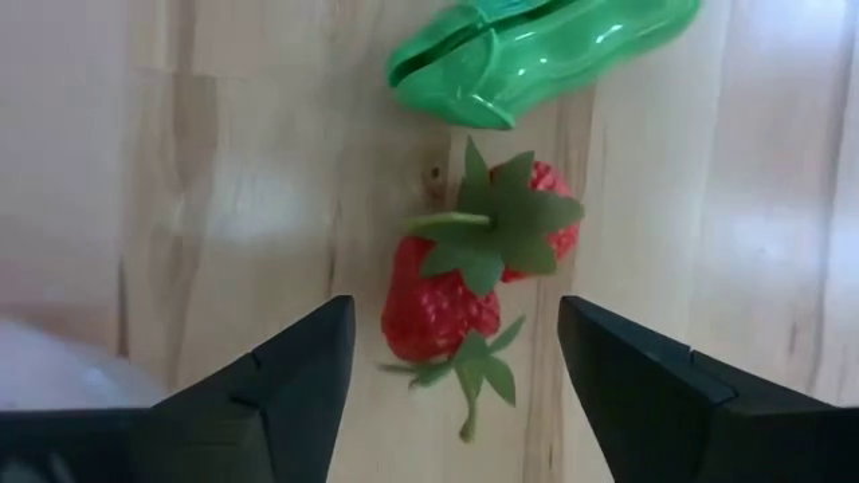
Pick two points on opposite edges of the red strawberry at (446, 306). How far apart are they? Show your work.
True span ≈ 3.1 cm
Opposite edges: (388, 294), (498, 317)
Span in pixels = √((498 − 388)² + (317 − 294)²) = 112 px
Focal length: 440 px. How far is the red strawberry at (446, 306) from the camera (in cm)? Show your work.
Depth = focal length × true span ÷ span in pixels = 440 × 3.1 ÷ 112 = 12.2 cm
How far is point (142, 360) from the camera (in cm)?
12.2
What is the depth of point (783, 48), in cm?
15.0
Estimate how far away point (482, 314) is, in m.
0.117
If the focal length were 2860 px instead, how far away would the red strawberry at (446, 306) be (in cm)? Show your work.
Depth = focal length × true span ÷ span in pixels = 2860 × 3.1 ÷ 112 = 79.2 cm
